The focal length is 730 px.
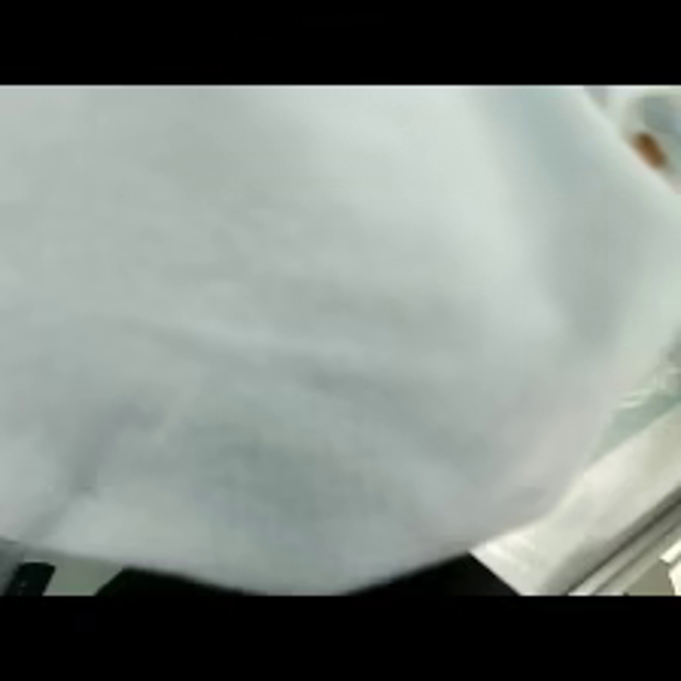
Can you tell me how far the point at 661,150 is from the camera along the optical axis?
0.906 ft

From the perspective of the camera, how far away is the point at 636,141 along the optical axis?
267 millimetres

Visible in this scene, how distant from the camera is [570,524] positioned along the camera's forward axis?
0.304 m

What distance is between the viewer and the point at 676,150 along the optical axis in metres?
0.281

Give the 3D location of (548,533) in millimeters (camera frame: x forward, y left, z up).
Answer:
(297, -94, -74)

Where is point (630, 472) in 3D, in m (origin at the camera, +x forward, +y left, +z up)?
(0.321, -0.138, -0.053)

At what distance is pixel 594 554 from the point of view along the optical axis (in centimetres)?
32.0

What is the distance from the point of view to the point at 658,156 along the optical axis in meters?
0.276

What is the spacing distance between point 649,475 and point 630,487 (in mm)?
13

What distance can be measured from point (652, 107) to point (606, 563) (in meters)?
0.195

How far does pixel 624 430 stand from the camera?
0.311 metres

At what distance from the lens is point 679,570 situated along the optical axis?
36.7cm

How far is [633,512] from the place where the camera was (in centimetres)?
33.0

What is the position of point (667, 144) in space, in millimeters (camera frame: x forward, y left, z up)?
(277, -133, 79)
